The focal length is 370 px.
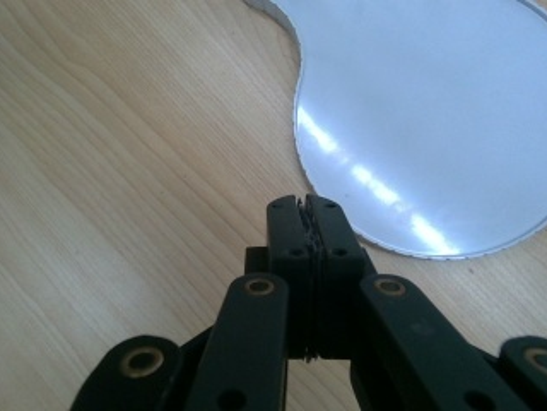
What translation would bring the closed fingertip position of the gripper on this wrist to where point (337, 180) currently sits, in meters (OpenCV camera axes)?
(0.030, -0.023, 0.106)

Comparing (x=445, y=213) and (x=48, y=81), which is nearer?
(x=445, y=213)

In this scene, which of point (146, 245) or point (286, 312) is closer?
point (286, 312)

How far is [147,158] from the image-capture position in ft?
0.813

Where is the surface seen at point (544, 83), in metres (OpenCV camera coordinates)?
(0.156, -0.070, 0.214)

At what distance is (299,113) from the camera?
0.741ft

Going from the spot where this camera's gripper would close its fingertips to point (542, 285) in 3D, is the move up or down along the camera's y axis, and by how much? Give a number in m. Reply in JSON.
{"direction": "down", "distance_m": 0.037}

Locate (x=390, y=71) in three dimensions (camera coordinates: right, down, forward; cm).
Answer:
(7.1, -8.1, 22.4)

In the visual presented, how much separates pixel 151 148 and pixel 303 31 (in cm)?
12.4

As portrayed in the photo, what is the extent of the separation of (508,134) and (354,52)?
0.332 ft

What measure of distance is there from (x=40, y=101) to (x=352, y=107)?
21.9cm

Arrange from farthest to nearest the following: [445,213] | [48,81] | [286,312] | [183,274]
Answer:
[48,81]
[183,274]
[445,213]
[286,312]

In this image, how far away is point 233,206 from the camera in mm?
238

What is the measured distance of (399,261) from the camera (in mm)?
223

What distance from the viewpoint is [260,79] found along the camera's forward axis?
0.244m

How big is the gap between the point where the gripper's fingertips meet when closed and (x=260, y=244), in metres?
0.123

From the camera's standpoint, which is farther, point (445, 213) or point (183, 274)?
point (183, 274)

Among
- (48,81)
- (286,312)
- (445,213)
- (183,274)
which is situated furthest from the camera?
(48,81)

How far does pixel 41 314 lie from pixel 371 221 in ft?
0.737

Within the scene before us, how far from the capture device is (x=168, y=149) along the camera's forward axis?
24.7 cm

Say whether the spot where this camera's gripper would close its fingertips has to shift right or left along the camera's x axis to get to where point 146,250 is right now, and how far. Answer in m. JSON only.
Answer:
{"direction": "left", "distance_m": 0.091}

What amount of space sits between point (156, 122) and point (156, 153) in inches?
0.84

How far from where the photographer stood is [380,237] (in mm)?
212

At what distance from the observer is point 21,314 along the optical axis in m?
0.248

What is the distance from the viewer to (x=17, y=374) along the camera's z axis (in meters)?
0.245

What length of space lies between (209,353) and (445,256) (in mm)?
186

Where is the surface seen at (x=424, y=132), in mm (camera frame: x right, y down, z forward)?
(89, -42, 218)
